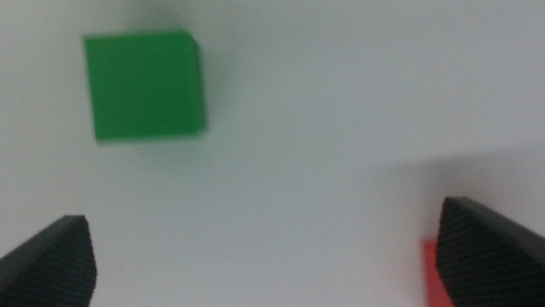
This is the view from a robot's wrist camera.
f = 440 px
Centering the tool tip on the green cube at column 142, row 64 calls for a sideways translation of 2.0 in left.
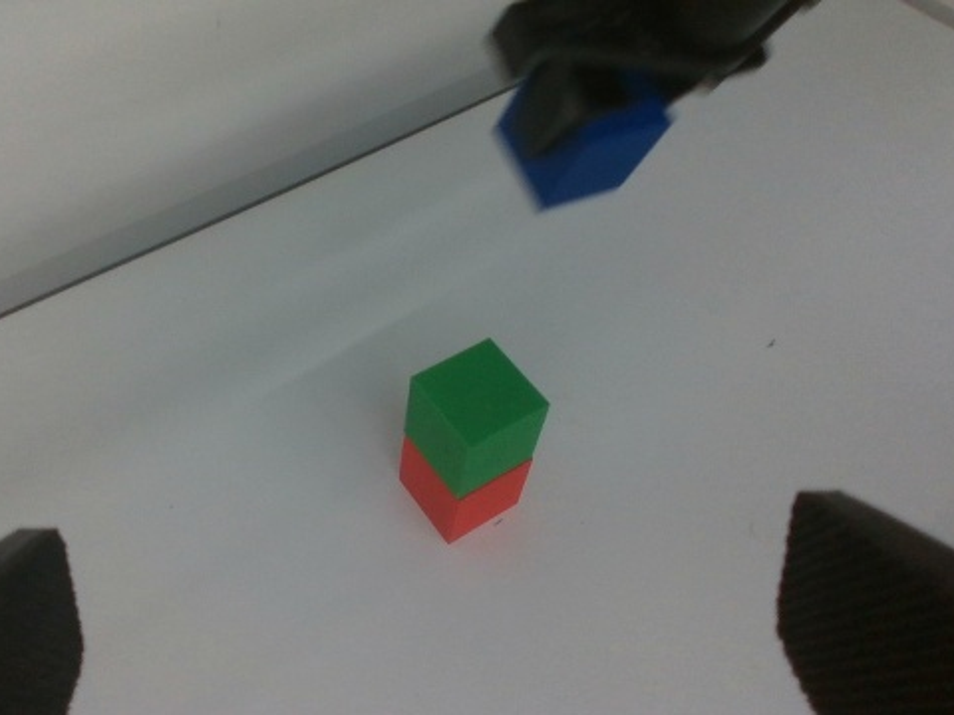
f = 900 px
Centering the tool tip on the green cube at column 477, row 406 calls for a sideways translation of 1.6 in right.
